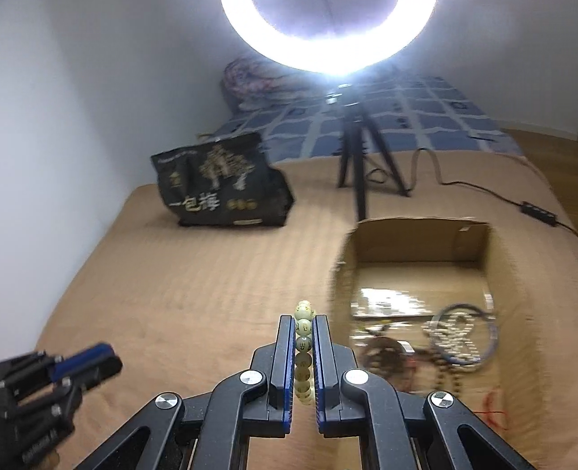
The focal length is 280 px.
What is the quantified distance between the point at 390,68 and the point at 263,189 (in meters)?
0.867

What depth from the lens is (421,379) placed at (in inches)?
7.96

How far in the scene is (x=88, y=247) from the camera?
0.541m

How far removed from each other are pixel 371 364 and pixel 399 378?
30 millimetres

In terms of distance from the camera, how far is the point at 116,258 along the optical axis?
0.488m

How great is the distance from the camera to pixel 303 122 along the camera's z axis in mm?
816

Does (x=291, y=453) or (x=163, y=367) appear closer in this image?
(x=291, y=453)

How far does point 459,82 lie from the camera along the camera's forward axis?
114.8cm

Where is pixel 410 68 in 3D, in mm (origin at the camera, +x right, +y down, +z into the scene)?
(637, -910, 1185)

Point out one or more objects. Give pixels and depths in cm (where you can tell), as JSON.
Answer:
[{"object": "box", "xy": [421, 241], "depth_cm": 28.4}, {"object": "cable", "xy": [490, 191]}, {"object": "pale green bead bracelet", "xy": [303, 330]}]

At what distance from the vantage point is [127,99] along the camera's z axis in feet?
2.041

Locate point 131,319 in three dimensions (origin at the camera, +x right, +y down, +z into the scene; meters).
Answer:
(-0.240, 0.123, 0.355)

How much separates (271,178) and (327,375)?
335 mm

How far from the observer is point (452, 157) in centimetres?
47.1

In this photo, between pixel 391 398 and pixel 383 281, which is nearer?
pixel 391 398

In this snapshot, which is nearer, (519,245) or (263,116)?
(519,245)

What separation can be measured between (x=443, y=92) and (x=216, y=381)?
1192 mm

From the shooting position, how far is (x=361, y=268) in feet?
1.033
